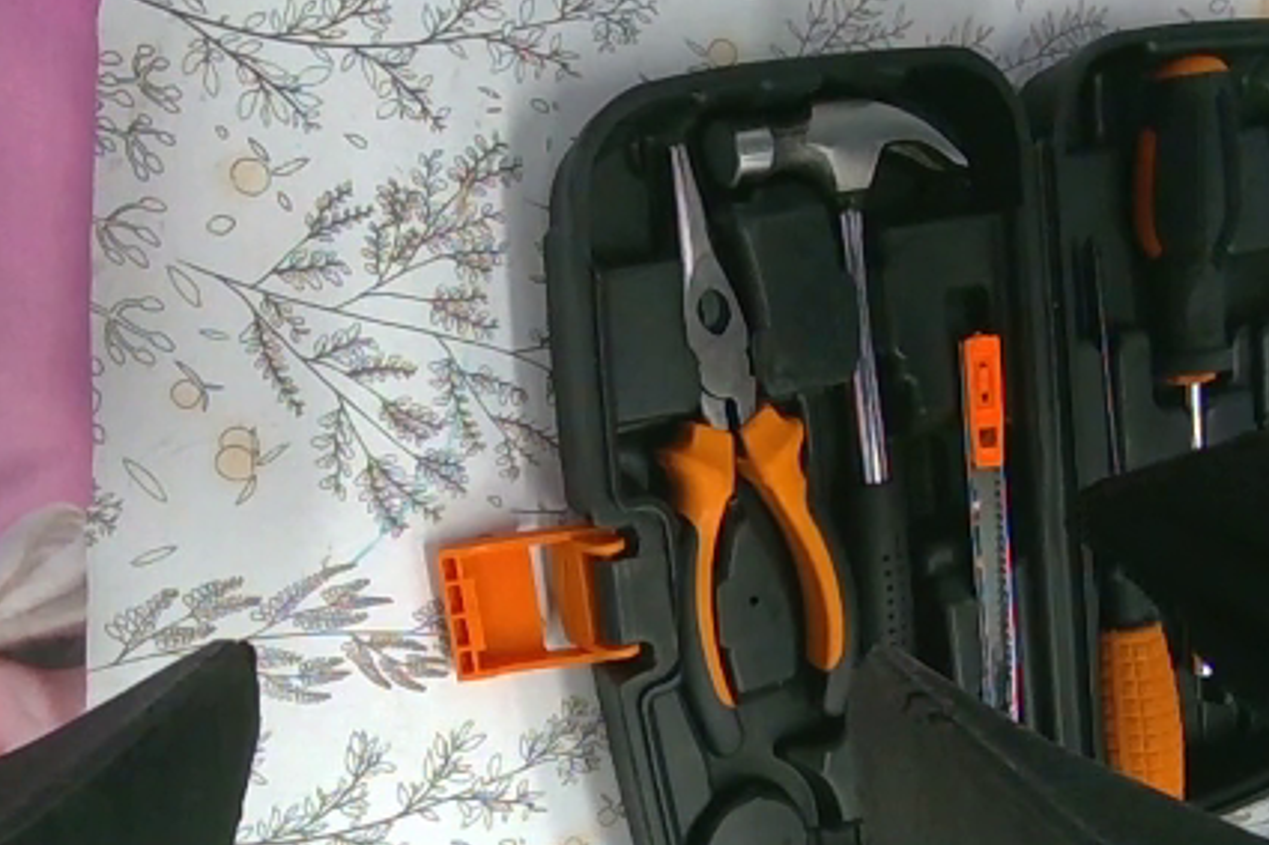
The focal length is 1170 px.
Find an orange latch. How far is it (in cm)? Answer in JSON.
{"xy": [527, 598], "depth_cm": 31.5}
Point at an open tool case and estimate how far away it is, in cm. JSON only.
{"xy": [580, 353], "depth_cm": 28.7}
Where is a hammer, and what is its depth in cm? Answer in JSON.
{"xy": [846, 150], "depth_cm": 31.2}
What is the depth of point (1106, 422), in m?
0.360
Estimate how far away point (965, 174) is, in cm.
33.0
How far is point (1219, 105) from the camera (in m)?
0.345
